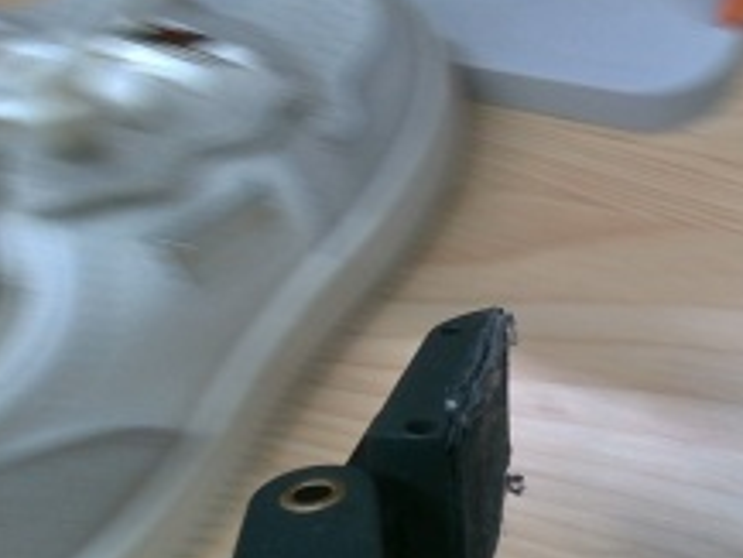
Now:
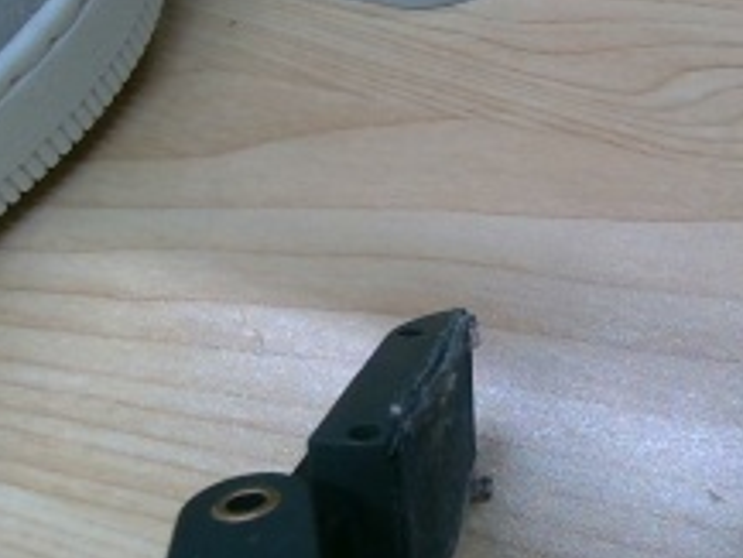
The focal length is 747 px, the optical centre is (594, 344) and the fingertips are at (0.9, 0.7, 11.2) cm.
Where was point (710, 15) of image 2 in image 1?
out of view
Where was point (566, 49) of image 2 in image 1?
out of view
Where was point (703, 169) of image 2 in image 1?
out of view
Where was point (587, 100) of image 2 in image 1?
out of view
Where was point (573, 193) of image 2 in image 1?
out of view
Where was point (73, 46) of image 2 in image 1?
[411, 182]
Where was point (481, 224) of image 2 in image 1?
[716, 316]
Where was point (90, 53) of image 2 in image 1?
[421, 186]
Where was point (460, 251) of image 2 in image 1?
[699, 339]
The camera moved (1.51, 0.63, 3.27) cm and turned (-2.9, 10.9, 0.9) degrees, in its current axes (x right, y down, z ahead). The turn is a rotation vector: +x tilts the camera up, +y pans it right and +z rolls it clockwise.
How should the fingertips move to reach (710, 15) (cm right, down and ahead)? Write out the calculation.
Match in image 1: out of view, so can't triangulate
Depth by eye ≈ 15.6 cm
Right of the camera = (x - centre x) * depth / focal length = (710 - 594) * 15.6 / 747 = 2.4 cm
Down from the camera = (y - centre y) * depth / focal length = (15 - 344) * 15.6 / 747 = -6.9 cm
Offset = (right, down, depth) - fingertips = (2.4, -6.9, 15.6) - (0.9, 0.7, 11.2) = (1.5, -7.6, 4.4) cm
Between the fingers? no
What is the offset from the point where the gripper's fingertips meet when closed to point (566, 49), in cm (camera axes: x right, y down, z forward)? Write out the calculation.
Match in image 1: out of view, so can't triangulate
Depth by eye ≈ 15.1 cm
Right of the camera = (x - centre x) * depth / focal length = (566 - 594) * 15.1 / 747 = -0.6 cm
Down from the camera = (y - centre y) * depth / focal length = (49 - 344) * 15.1 / 747 = -6.0 cm
Offset = (right, down, depth) - fingertips = (-0.6, -6.0, 15.1) - (0.9, 0.7, 11.2) = (-1.5, -6.7, 3.9) cm
Between the fingers? no
